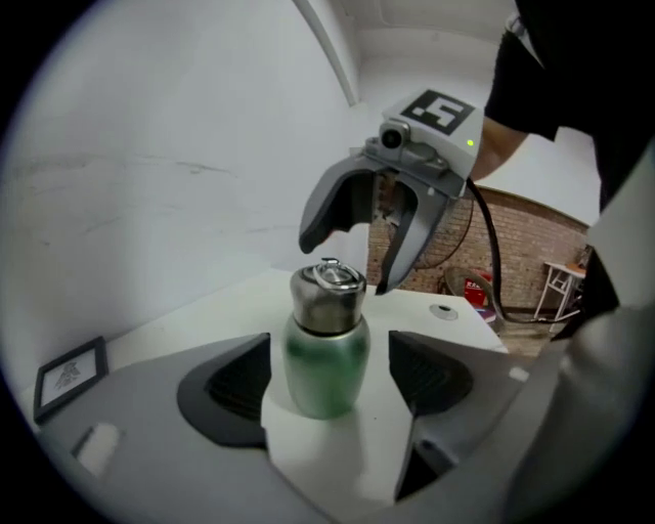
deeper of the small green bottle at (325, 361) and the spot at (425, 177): The spot at (425, 177).
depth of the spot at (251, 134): 33.4cm.
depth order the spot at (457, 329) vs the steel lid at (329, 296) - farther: The spot at (457, 329).
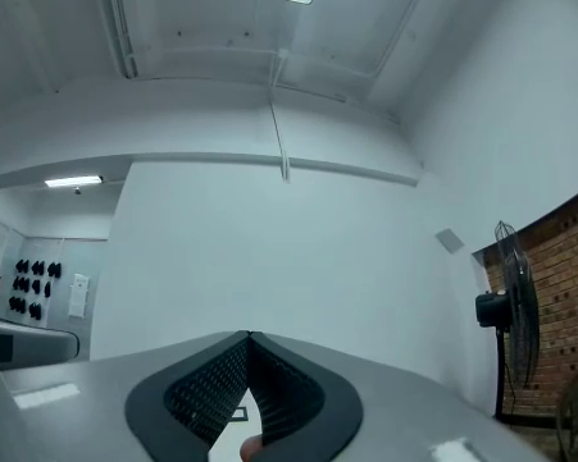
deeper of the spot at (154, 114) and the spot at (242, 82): The spot at (242, 82).
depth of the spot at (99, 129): 100.2cm.
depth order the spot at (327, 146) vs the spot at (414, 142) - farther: The spot at (414, 142).
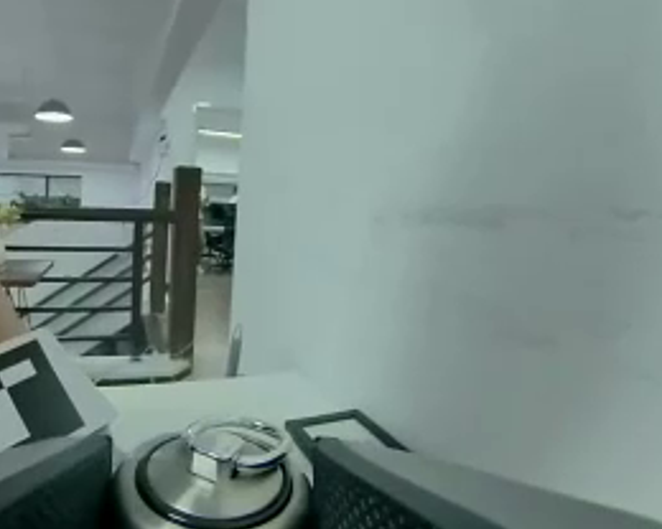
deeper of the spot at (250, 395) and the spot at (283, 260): The spot at (283, 260).
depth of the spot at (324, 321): 60.6cm.
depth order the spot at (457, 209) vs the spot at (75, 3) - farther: The spot at (75, 3).
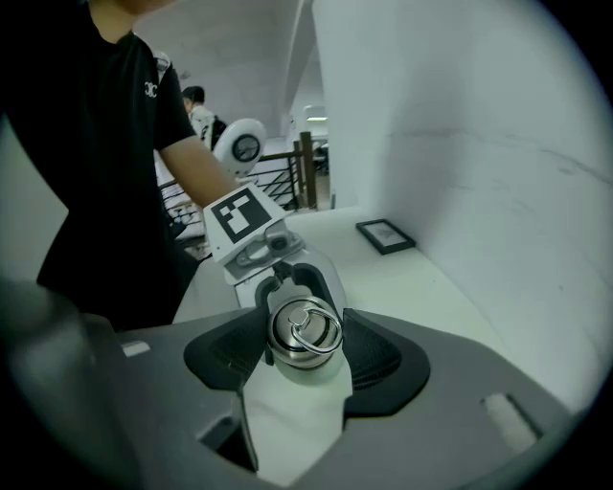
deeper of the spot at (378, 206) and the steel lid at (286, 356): The spot at (378, 206).
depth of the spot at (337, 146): 67.6cm.
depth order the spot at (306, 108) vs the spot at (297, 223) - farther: The spot at (306, 108).
